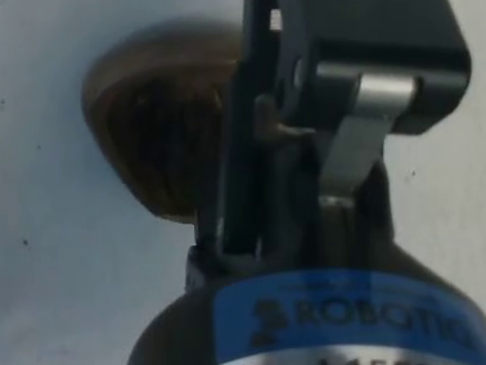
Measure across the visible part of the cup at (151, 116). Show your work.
Actual span ≈ 7.2 cm
Opposite edges: (134, 196), (171, 23)
Span in pixels = sqrt((171 - 134)^2 + (196 - 23)^2) = 177 px
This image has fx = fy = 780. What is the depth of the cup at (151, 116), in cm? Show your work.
Distance = focal length * actual span / span in pixels = 780 * 7.2 / 177 = 31.7 cm
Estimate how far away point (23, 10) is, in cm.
28.4
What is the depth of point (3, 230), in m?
0.36
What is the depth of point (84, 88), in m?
0.30
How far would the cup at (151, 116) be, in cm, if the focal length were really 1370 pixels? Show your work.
Distance = focal length * actual span / span in pixels = 1370 * 7.2 / 177 = 55.7 cm
